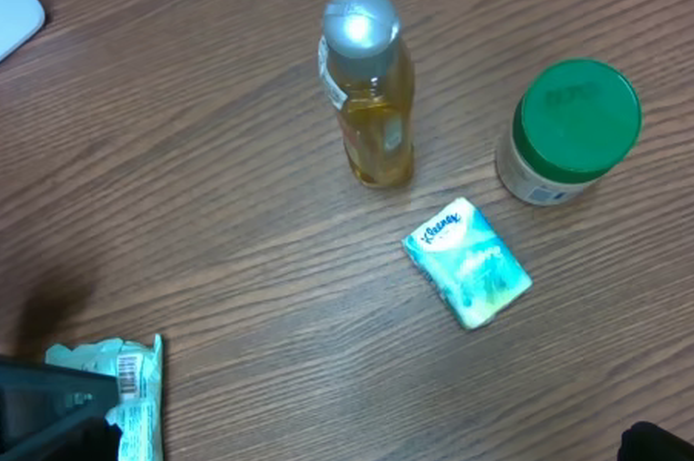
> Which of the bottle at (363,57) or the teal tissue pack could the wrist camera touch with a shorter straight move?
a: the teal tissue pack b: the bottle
b
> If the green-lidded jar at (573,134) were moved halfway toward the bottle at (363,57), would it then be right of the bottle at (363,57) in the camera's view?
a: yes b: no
a
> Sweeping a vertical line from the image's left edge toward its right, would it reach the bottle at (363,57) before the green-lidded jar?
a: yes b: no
a
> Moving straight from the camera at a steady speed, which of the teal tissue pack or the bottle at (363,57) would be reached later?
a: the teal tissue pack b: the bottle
a
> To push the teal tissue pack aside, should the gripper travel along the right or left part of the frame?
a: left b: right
b
